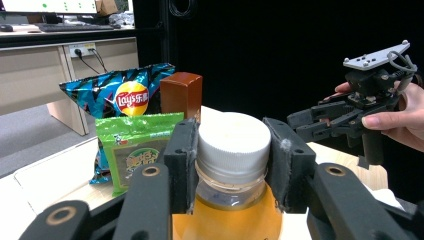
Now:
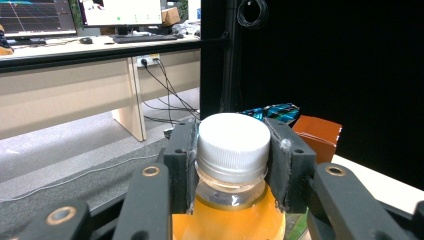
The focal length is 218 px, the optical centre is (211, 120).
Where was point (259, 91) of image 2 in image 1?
hidden
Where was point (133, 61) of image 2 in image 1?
[65, 51]
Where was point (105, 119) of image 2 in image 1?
[39, 116]
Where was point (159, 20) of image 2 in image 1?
[93, 9]
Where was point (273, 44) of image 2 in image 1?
[204, 33]
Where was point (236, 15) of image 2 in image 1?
[168, 5]
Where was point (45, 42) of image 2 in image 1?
out of view
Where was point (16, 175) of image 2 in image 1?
out of view
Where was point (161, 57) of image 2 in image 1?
[97, 48]
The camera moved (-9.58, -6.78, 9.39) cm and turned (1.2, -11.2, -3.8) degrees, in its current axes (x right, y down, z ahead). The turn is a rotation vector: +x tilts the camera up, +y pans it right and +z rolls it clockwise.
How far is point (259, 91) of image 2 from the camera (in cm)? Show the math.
Match in image 1: hidden, so can't triangulate
Depth by eye ~ 135.5 cm
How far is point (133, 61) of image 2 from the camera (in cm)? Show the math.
Match in image 1: (65, 51)
Lens distortion: small
Without the rotation = (65, 51) rotated by (-1.2, 11.2, 3.8) degrees = (125, 55)
Shift in x = 125 - 133 = -8 px, too small to triangulate
Depth by eye ~ 140.4 cm
